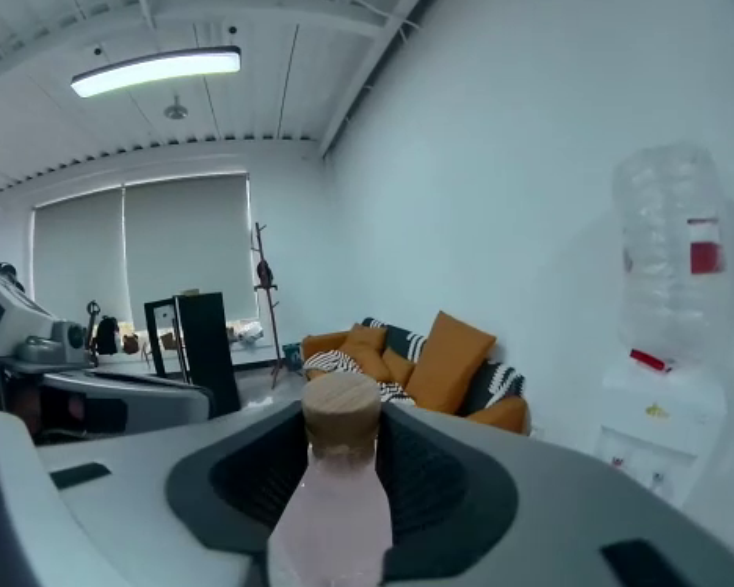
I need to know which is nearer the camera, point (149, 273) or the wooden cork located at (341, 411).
The wooden cork located at (341, 411) is in front.
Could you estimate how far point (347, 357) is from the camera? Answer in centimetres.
190.3 cm.
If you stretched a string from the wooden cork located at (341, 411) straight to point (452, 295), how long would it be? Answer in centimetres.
roughly 126.8 cm
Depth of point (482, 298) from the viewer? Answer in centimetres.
Roughly 108.1 cm.
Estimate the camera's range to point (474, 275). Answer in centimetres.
111.1 cm from the camera.
